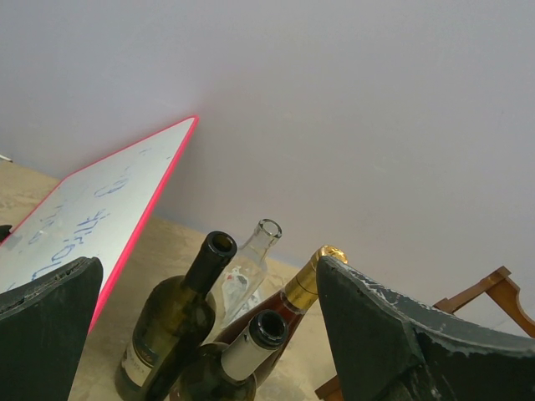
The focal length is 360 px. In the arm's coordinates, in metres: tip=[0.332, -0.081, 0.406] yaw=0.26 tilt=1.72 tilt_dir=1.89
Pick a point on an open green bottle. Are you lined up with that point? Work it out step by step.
Open green bottle: at (177, 317)
Spot straight below the gripper: below the image
Offset right in the image ≈ 0.037 m
Offset up in the image ≈ 0.103 m
Image right, in the arm's axes = (cos(yaw), sin(yaw)) = (cos(0.26), sin(0.26)) = (0.966, 0.257)
Image up, in the arm's axes = (-sin(yaw), cos(yaw)) = (-0.257, 0.966)
Move = offset right × image right + offset up × image up = 0.037 × (0.966, 0.257) + 0.103 × (-0.257, 0.966) = (0.009, 0.109) m
Target = tip + move = (0.332, -0.081) + (0.009, 0.109) = (0.341, 0.028) m
Length of the move = √(0.009² + 0.109²) = 0.109 m
Lined up (within 0.02 m)? 0.109 ≥ 0.02, so no
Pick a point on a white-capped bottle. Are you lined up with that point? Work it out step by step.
White-capped bottle: at (247, 347)
Spot straight below the gripper: below the image
Offset right in the image ≈ 0.076 m
Offset up in the image ≈ 0.044 m
Image right, in the arm's axes = (cos(yaw), sin(yaw)) = (cos(0.26), sin(0.26)) = (0.966, 0.257)
Image up, in the arm's axes = (-sin(yaw), cos(yaw)) = (-0.257, 0.966)
Move = offset right × image right + offset up × image up = 0.076 × (0.966, 0.257) + 0.044 × (-0.257, 0.966) = (0.062, 0.062) m
Target = tip + move = (0.332, -0.081) + (0.062, 0.062) = (0.394, -0.019) m
Length of the move = √(0.062² + 0.062²) = 0.088 m
Lined up (within 0.02 m)? 0.088 ≥ 0.02, so no
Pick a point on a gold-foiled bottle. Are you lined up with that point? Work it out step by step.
Gold-foiled bottle: at (305, 284)
Spot straight below the gripper: below the image
Offset right in the image ≈ 0.126 m
Offset up in the image ≈ 0.103 m
Image right, in the arm's axes = (cos(yaw), sin(yaw)) = (cos(0.26), sin(0.26)) = (0.966, 0.257)
Image up, in the arm's axes = (-sin(yaw), cos(yaw)) = (-0.257, 0.966)
Move = offset right × image right + offset up × image up = 0.126 × (0.966, 0.257) + 0.103 × (-0.257, 0.966) = (0.095, 0.132) m
Target = tip + move = (0.332, -0.081) + (0.095, 0.132) = (0.427, 0.051) m
Length of the move = √(0.095² + 0.132²) = 0.163 m
Lined up (within 0.02 m)? 0.163 ≥ 0.02, so no
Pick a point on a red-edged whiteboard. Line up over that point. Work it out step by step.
Red-edged whiteboard: at (92, 217)
Spot straight below the gripper: below the image
Offset right in the image ≈ -0.074 m
Offset up in the image ≈ 0.212 m
Image right, in the arm's axes = (cos(yaw), sin(yaw)) = (cos(0.26), sin(0.26)) = (0.966, 0.257)
Image up, in the arm's axes = (-sin(yaw), cos(yaw)) = (-0.257, 0.966)
Move = offset right × image right + offset up × image up = -0.074 × (0.966, 0.257) + 0.212 × (-0.257, 0.966) = (-0.126, 0.186) m
Target = tip + move = (0.332, -0.081) + (-0.126, 0.186) = (0.206, 0.105) m
Length of the move = √((-0.126)² + 0.186²) = 0.225 m
Lined up before the move (within 0.02 m)? 0.225 ≥ 0.02, so no
